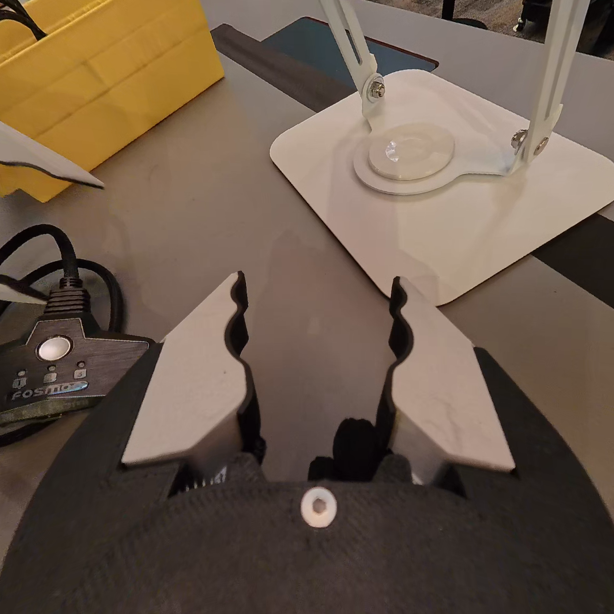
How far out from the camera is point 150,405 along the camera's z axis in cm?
7.3

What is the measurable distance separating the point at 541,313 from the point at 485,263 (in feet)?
0.128

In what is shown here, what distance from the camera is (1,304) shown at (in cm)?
26.3

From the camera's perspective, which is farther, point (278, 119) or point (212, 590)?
point (278, 119)

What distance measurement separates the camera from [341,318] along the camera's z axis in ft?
0.596

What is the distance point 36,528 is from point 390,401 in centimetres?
7.1

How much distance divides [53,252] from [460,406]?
0.368m

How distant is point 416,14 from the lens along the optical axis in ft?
1.091

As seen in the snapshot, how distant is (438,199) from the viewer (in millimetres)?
198

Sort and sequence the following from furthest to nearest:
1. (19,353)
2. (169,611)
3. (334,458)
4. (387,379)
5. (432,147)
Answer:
(432,147), (19,353), (334,458), (387,379), (169,611)

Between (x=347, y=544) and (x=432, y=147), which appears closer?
(x=347, y=544)

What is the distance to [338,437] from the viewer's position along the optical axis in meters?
0.150

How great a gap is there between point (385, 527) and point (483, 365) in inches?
2.14

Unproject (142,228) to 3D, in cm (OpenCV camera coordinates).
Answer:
(-15.0, -7.2, 27.6)

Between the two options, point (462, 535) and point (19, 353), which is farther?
point (19, 353)

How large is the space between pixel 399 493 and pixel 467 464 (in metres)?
0.019

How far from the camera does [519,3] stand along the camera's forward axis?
4.932 feet

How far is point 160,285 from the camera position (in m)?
0.236

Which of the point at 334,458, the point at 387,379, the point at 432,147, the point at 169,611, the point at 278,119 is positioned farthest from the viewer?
the point at 278,119

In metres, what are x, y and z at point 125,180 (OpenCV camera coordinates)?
(-0.193, -0.136, 0.324)

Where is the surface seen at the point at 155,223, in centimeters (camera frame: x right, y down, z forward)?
(-13.7, -7.6, 27.4)

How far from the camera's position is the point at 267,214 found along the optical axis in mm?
242

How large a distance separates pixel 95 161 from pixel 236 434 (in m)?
0.404
